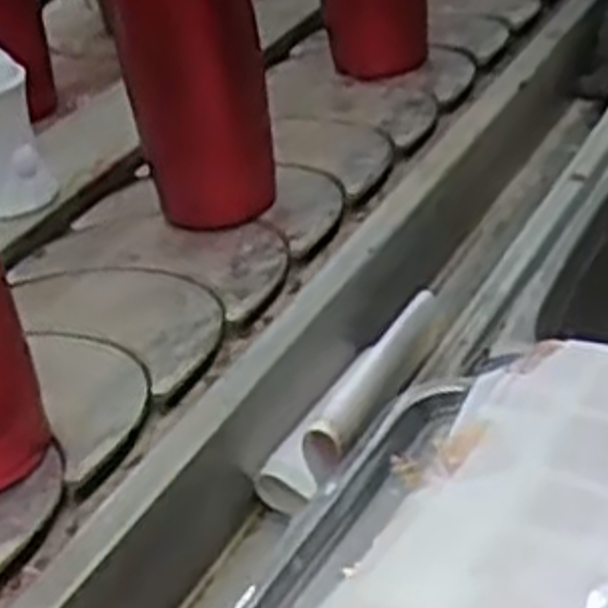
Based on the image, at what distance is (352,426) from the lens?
2.029 feet

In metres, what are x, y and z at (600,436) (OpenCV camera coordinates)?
(0.143, 0.063, 0.596)

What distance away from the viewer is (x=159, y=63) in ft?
2.540

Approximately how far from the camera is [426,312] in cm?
69.5

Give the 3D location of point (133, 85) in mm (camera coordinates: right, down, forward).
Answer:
(-105, -135, 808)

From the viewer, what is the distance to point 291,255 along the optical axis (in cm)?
76.6

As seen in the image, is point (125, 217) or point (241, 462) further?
point (125, 217)

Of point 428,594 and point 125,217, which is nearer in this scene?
point 428,594

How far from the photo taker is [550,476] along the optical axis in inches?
22.95

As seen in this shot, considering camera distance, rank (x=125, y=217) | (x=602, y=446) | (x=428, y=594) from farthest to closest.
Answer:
(x=125, y=217) > (x=602, y=446) > (x=428, y=594)

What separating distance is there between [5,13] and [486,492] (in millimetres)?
638

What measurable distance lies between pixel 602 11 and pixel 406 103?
27.4 cm

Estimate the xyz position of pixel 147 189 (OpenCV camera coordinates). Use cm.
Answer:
(-10.5, -7.6, 86.6)

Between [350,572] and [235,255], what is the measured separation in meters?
0.278

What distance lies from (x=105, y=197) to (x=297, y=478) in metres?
0.327

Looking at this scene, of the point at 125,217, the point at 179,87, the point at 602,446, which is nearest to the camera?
the point at 602,446

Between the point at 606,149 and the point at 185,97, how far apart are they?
0.308 m

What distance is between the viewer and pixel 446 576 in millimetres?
535

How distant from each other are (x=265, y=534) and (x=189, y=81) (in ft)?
0.945

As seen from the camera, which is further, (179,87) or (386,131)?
(386,131)

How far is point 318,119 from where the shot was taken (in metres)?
0.921

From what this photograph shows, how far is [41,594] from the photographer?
524mm

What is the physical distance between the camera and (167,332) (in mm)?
697
